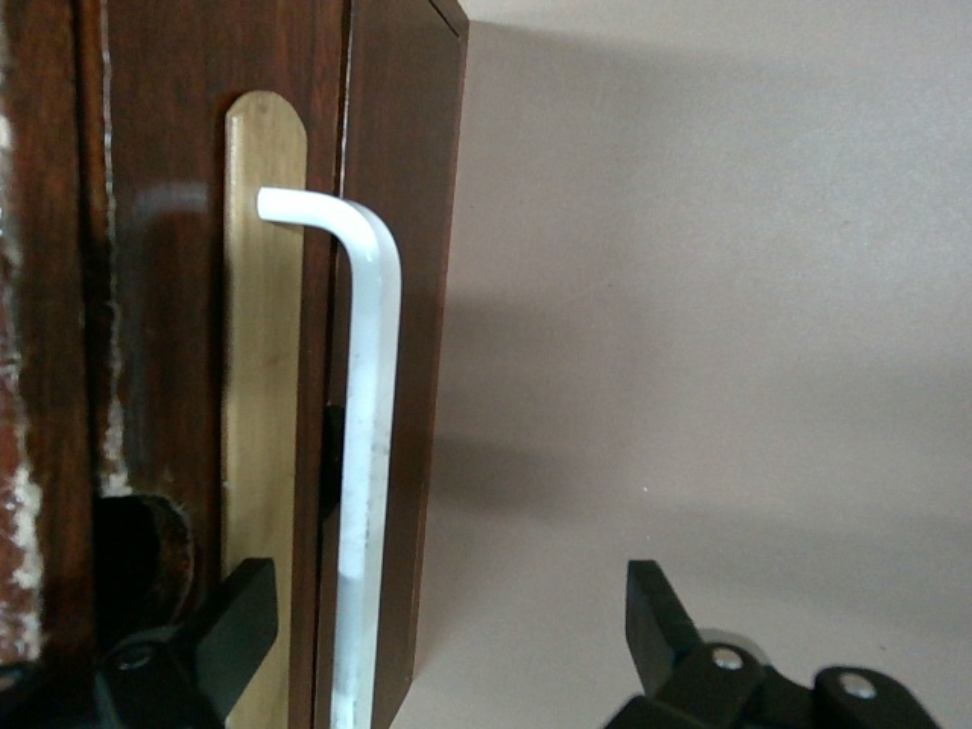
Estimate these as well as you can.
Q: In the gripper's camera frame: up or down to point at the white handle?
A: Should be up.
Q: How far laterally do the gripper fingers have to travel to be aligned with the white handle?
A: Roughly 0.7 inches left for the white handle.
